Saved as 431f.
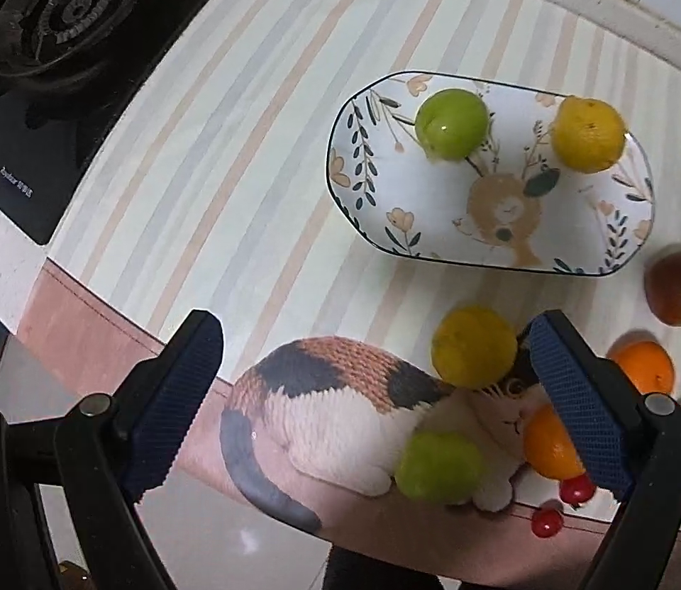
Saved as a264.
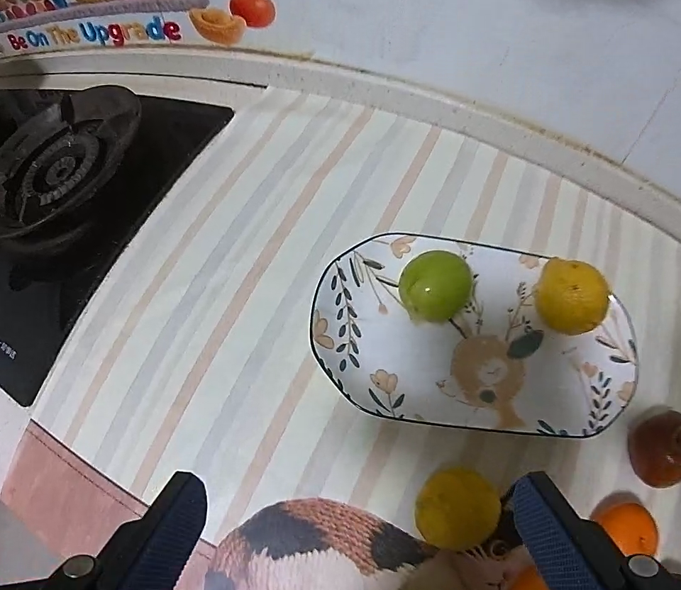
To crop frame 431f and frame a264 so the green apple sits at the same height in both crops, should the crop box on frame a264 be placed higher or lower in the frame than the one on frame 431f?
Lower.
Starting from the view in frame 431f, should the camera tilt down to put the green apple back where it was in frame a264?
No.
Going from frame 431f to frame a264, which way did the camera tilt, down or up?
Up.
